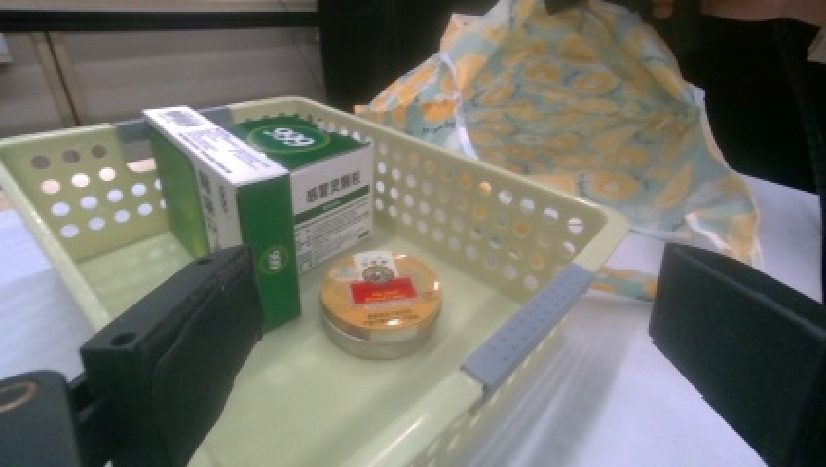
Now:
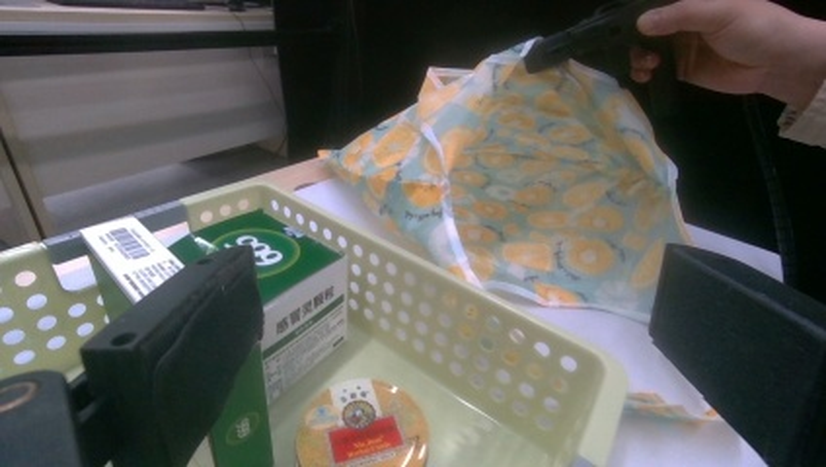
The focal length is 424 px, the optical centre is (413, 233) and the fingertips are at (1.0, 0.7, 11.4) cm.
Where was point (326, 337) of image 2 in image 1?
[352, 224]
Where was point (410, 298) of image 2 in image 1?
[429, 187]
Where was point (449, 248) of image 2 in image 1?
[461, 151]
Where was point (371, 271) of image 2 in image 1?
[395, 167]
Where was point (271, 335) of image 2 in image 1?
[302, 202]
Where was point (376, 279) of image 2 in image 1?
[400, 173]
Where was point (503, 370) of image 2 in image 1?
[515, 244]
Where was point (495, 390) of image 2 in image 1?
[508, 267]
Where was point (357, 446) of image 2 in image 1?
[375, 294]
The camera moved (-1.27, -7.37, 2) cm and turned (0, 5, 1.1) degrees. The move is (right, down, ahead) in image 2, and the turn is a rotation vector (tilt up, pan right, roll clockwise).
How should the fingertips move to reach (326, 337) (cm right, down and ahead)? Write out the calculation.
Match in image 1: (352, 224)
Lens distortion: small
Without the rotation = (352, 224) rotated by (0, -5, -1.1) degrees = (313, 225)
Parallax in y = 225 - 337 = -112 px
Pixels from centre = 225 - 233 = -8 px
Depth = (focal length · move down - pixels from centre · move ahead) / parallax = (424 · (-7.37) - (-8) · 2) / (-112) = (-3124.88 - (-16)) / (-112) = -3108.88 / (-112) = 27.8 cm
Right of the camera = (x - centre x) · depth / focal length = (326 - 413) · 27.8 / 424 = -5.7 cm
Down from the camera = (y - centre y) · depth / focal length = (337 - 233) · 27.8 / 424 = 6.8 cm
Offset = (right, down, depth) - fingertips = (-5.7, 6.8, 27.8) - (1.0, 0.7, 11.4) = (-6.7, 6.1, 16.4) cm
If I closed now, would that point be between the fingertips? no
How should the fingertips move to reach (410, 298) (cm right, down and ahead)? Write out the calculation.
Match in image 1: (429, 187)
Lens distortion: small
Without the rotation = (429, 187) rotated by (0, -5, -1.1) degrees = (391, 187)
Parallax in y = 187 - 298 = -111 px
Pixels from centre = 187 - 233 = -46 px
Depth = (focal length · move down - pixels from centre · move ahead) / parallax = (424 · (-7.37) - (-46) · 2) / (-111) = (-3124.88 - (-92)) / (-111) = -3032.88 / (-111) = 27.3 cm
Right of the camera = (x - centre x) · depth / focal length = (410 - 413) · 27.3 / 424 = -0.2 cm
Down from the camera = (y - centre y) · depth / focal length = (298 - 233) · 27.3 / 424 = 4.2 cm
Offset = (right, down, depth) - fingertips = (-0.2, 4.2, 27.3) - (1.0, 0.7, 11.4) = (-1.2, 3.5, 15.9) cm
If I closed now, would that point be between the fingertips? no
